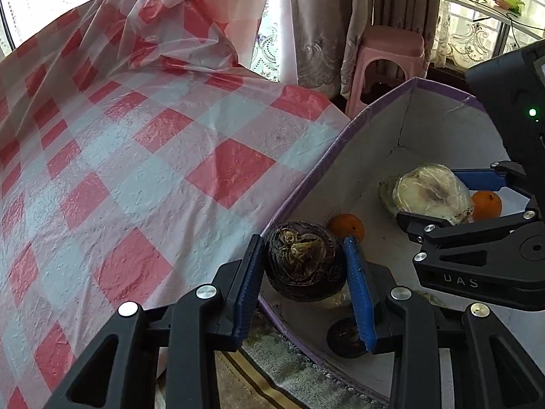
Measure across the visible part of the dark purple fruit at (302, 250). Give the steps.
Physical size ≈ 3.7 cm
Endpoints: (298, 220), (310, 302)
Size in pixels = sqrt((310 - 298)^2 + (302 - 220)^2) = 83 px
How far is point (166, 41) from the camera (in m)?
0.321
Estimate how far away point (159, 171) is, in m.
0.209
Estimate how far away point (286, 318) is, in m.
0.227
